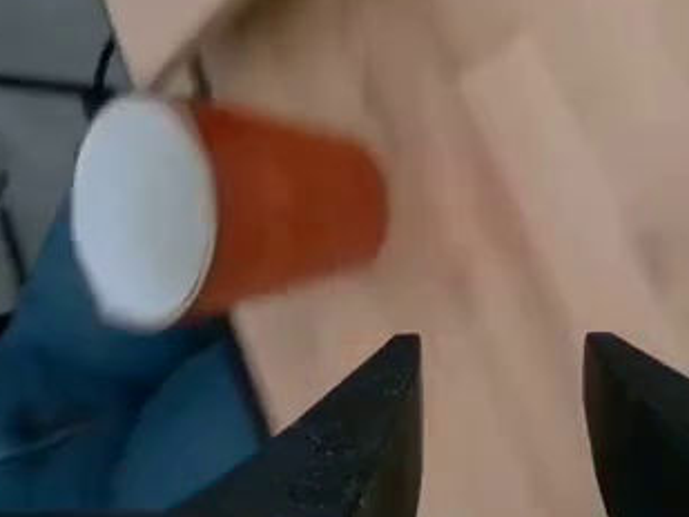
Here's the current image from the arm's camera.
The orange-red mug @ 259,215 has a depth from the camera of 29 centimetres.
Measured from the camera, the spot at pixel 119,27 sits behind the spot at pixel 230,237 by 15 centimetres.
The spot at pixel 596,489 lies at roughly 30 centimetres from the camera.
In camera coordinates, the spot at pixel 7,18 has a depth of 209 centimetres.
The Euclidean distance from the spot at pixel 362,134 to the orange-red mug @ 259,215 measures 10 centimetres.
